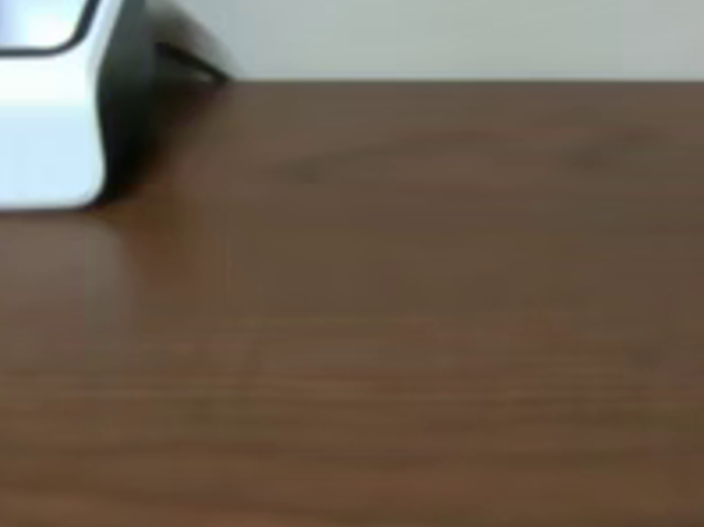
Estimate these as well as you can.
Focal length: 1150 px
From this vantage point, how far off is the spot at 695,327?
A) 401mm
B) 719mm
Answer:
A
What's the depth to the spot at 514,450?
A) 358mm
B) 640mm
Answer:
A
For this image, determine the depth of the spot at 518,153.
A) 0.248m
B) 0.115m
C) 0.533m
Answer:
C
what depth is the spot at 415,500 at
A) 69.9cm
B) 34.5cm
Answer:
B
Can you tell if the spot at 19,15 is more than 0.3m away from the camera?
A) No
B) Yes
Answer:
B
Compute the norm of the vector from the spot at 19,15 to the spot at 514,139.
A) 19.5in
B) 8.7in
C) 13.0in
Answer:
B
